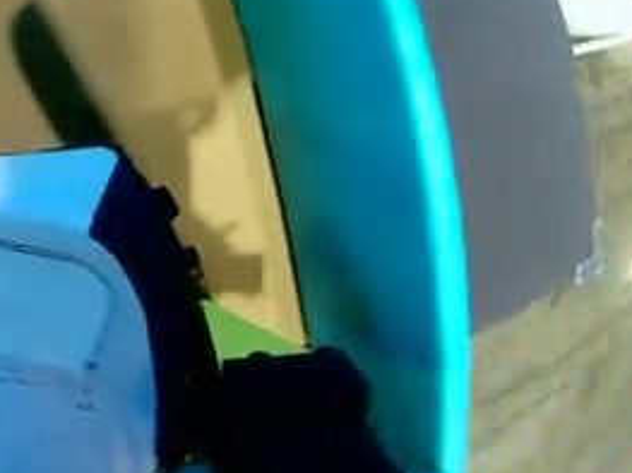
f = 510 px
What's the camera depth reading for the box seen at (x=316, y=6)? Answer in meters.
0.150m
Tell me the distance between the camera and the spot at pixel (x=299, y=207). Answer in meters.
0.234m
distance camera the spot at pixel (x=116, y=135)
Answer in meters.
0.220m
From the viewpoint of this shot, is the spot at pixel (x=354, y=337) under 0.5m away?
Yes
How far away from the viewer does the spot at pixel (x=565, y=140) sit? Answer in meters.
0.328m
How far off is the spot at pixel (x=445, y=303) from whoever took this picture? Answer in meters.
0.135m
